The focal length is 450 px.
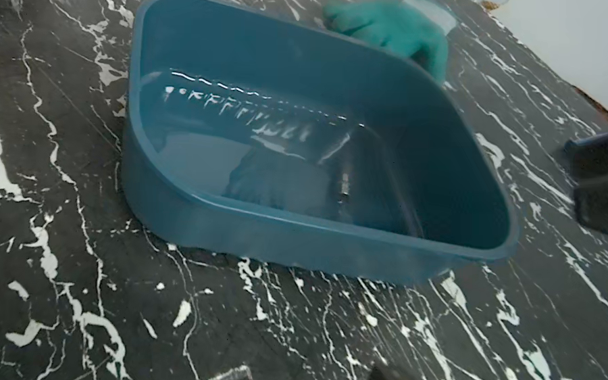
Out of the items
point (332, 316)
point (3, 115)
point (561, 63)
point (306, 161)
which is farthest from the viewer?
point (561, 63)

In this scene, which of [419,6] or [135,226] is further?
[419,6]

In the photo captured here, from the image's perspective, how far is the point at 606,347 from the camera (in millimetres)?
419

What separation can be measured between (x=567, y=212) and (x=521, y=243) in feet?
0.297

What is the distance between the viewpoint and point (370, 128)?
1.377ft

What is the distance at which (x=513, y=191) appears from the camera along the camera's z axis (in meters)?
0.482

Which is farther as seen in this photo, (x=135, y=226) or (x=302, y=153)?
(x=302, y=153)

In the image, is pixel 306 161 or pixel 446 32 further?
pixel 446 32

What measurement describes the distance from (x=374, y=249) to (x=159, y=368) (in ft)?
0.422

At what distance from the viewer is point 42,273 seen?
0.686 feet

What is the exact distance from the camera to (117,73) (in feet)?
1.011

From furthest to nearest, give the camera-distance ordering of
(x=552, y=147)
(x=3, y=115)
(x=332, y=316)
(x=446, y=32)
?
(x=446, y=32)
(x=552, y=147)
(x=332, y=316)
(x=3, y=115)

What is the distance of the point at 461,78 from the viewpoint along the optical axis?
572 millimetres

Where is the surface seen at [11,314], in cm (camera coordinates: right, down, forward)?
(-13.6, 5.7, 19.2)

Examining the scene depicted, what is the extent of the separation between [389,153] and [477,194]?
0.082m

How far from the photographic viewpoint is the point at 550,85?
67.8 cm

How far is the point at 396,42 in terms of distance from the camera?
51.7 centimetres

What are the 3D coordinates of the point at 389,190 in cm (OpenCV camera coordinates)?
(5.9, -0.2, 39.1)

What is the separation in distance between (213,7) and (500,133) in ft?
1.141

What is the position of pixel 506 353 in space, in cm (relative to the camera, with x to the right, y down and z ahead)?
(11.9, 9.4, 36.1)

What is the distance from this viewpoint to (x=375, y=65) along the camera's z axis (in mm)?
383

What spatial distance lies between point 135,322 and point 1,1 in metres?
0.245

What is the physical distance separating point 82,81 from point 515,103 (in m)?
0.486
